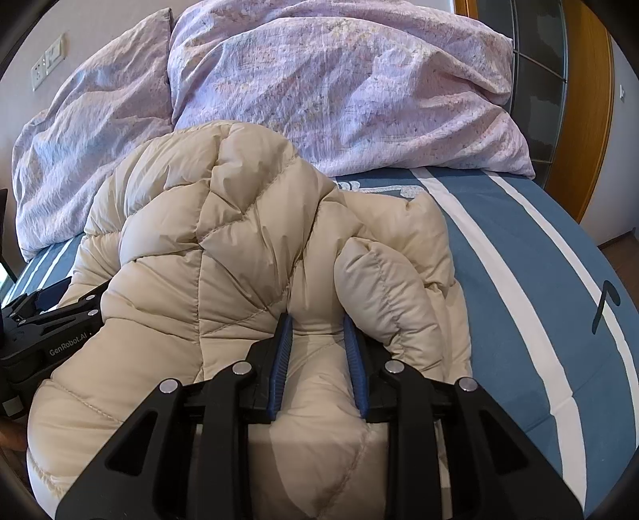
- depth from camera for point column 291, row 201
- 11.2 cm
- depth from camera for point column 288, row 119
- 26.3 cm
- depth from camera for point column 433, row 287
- 10.4 cm
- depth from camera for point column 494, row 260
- 17.9 cm
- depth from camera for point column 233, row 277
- 10.4 cm
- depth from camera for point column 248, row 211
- 11.3 cm
